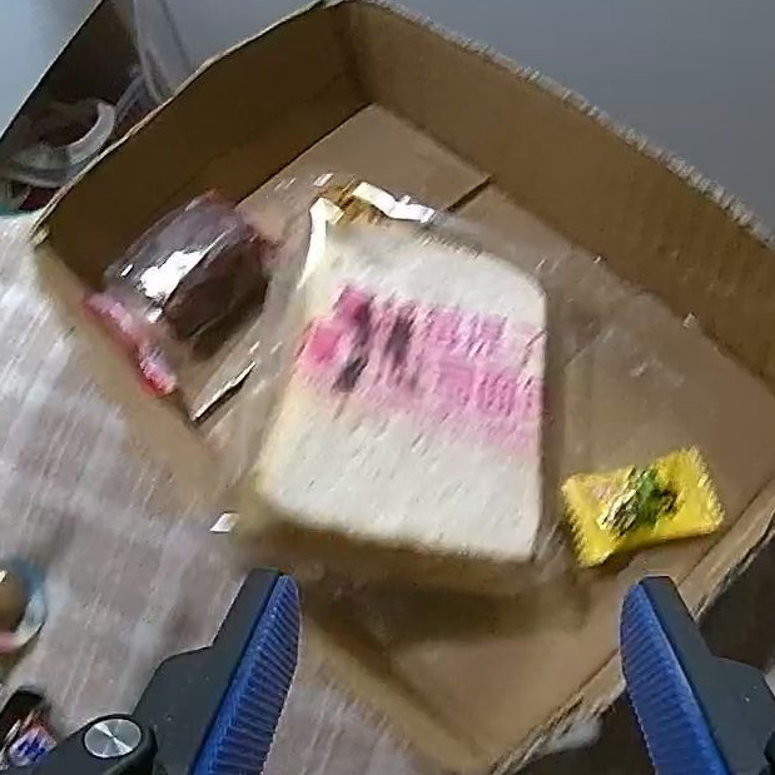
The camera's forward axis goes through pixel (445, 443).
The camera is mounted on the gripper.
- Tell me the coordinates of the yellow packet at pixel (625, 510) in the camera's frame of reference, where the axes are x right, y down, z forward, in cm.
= (5.3, 3.5, 22.9)
